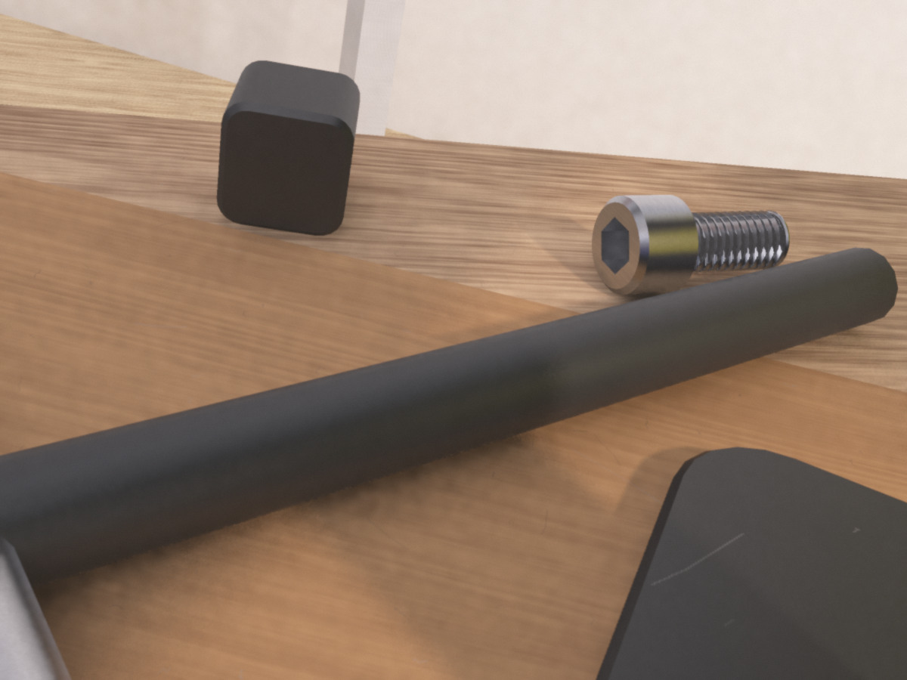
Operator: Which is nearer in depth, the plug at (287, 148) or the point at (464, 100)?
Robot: The plug at (287, 148).
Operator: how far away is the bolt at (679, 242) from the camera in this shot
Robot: Around 0.309 metres.
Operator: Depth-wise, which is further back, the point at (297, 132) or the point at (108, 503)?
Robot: The point at (297, 132).
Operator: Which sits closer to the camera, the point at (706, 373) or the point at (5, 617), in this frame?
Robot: The point at (5, 617).
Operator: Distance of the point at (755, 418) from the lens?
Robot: Around 0.280 metres.
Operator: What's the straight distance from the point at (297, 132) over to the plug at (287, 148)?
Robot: Around 0.006 metres.
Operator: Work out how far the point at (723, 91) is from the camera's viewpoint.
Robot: Around 2.336 metres.
